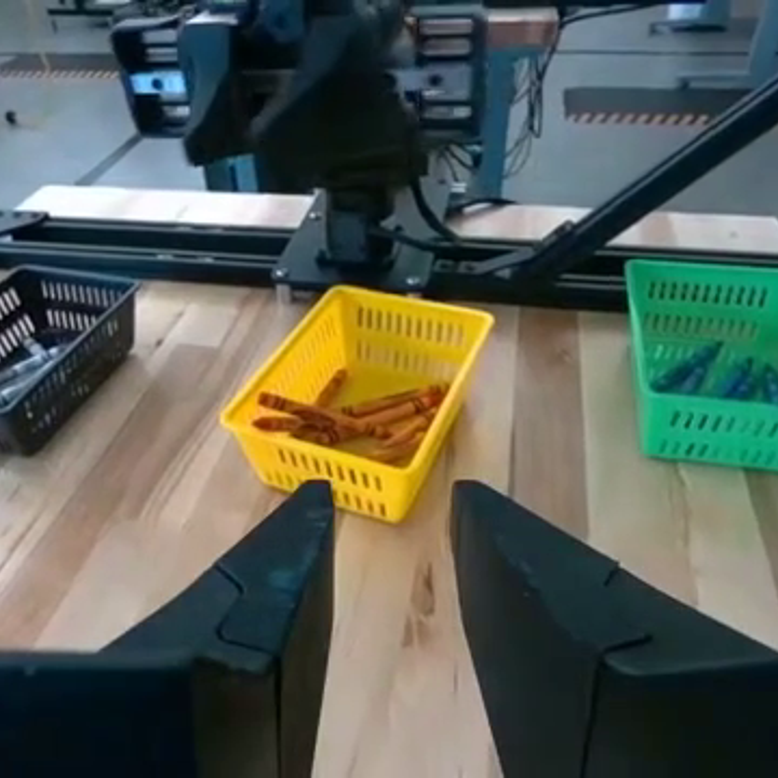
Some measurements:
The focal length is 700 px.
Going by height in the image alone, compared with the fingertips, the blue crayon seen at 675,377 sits higher.
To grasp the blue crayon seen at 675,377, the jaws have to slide right.
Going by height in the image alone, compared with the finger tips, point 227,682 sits lower.
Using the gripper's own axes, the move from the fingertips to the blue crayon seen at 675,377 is 215 mm right, 93 mm down and 347 mm forward.
